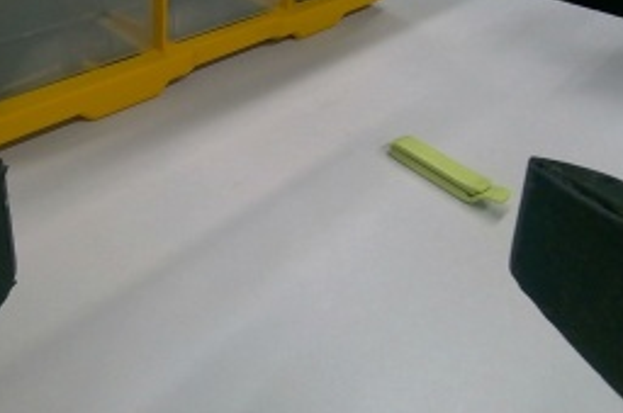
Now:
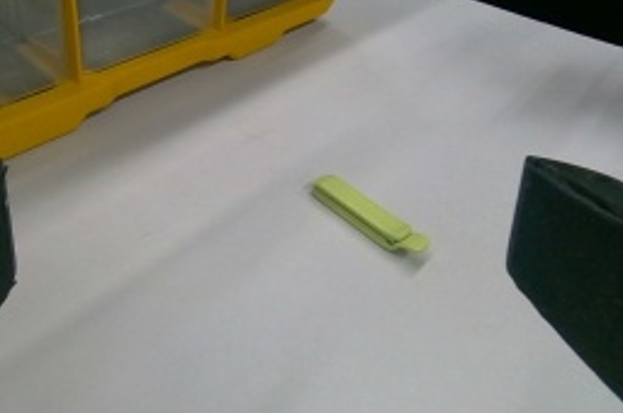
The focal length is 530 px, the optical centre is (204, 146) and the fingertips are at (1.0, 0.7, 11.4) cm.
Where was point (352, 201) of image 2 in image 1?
[431, 158]
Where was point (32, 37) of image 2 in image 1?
[114, 11]
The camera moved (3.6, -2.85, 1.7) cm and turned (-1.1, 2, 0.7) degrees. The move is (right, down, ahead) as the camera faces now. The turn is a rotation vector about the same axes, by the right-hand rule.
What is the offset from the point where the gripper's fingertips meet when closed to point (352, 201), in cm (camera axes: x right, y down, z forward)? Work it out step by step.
In image 1: (431, 158)
Lens distortion: small
Without the rotation = (431, 158) rotated by (1.1, -2, -0.7) degrees = (409, 145)
Parallax in x = 409 - 352 = 57 px
Pixels from centre = 409 - 204 = 205 px
Depth = (focal length * move right - pixels from centre * move ahead) / parallax = (530 * 3.6 - 205 * 1.7) / 57 = (1908 - 348.5) / 57 = 1559.5 / 57 = 27.4 cm
Right of the camera = (x - centre x) * depth / focal length = (352 - 204) * 27.4 / 530 = 7.7 cm
Down from the camera = (y - centre y) * depth / focal length = (201 - 146) * 27.4 / 530 = 2.8 cm
From the fingertips = (right, down, depth) - fingertips = (7.7, 2.8, 27.4) - (1.0, 0.7, 11.4) = (6.7, 2.1, 16.0) cm
Between the fingers? no
